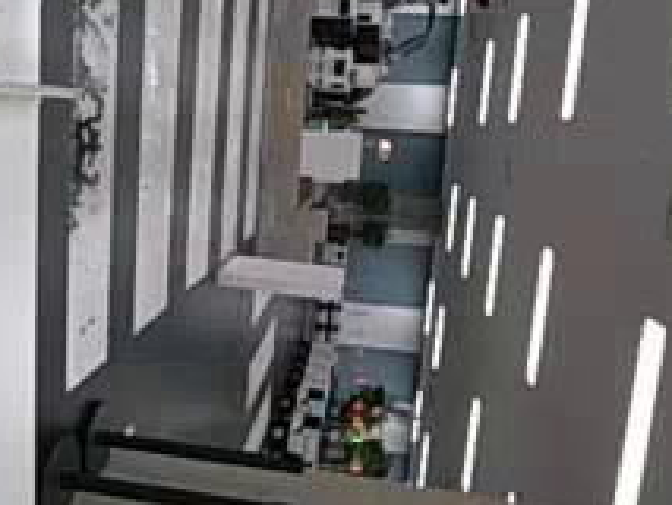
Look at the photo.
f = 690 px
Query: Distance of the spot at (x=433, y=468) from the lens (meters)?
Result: 11.537 m.
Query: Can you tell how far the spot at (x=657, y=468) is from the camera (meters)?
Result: 3.947 m.
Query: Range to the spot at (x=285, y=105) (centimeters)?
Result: 713.7 cm.
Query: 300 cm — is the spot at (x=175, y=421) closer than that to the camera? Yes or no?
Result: No.
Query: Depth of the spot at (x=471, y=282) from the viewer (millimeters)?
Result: 10287 mm.
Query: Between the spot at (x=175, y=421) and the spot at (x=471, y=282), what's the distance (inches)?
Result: 267.7 in.
